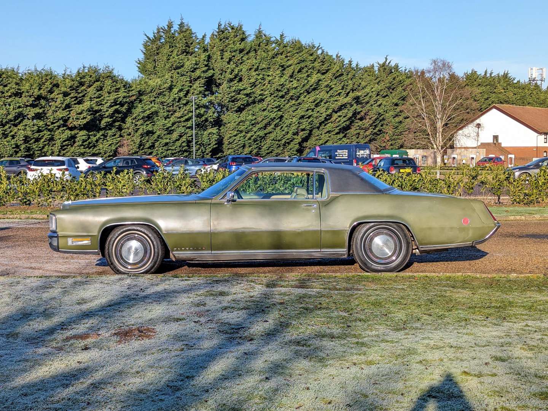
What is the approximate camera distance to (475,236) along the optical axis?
27.6 ft

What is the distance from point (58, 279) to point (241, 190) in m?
2.63

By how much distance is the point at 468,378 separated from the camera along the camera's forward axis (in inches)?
166

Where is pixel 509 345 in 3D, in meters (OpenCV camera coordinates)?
(1.91, 1.13, 4.97)

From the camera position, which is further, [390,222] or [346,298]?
[390,222]

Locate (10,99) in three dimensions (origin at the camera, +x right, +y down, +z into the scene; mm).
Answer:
(-20069, -8030, 46656)

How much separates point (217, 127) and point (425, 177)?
44166 millimetres

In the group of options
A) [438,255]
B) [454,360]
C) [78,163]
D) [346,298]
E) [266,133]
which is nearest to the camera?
[454,360]

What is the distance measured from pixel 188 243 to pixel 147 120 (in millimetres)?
49474

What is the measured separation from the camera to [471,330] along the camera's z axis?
5.43 metres

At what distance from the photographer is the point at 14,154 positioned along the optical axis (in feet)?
153

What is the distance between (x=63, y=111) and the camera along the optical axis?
49000 mm

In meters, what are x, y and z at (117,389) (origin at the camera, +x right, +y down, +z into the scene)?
(-1.03, 1.21, 4.05)

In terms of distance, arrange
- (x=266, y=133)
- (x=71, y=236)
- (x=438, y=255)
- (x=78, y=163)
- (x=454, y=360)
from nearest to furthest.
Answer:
(x=454, y=360), (x=71, y=236), (x=438, y=255), (x=78, y=163), (x=266, y=133)

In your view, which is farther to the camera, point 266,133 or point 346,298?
point 266,133

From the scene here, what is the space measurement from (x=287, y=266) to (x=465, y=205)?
2675mm

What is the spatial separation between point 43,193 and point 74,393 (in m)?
15.5

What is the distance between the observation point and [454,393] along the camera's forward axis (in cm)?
397

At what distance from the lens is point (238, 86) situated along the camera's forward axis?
203 ft

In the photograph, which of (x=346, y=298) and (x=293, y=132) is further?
(x=293, y=132)

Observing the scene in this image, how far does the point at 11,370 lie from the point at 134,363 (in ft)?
2.86

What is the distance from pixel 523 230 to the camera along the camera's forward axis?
42.8 feet

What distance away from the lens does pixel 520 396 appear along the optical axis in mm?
3910
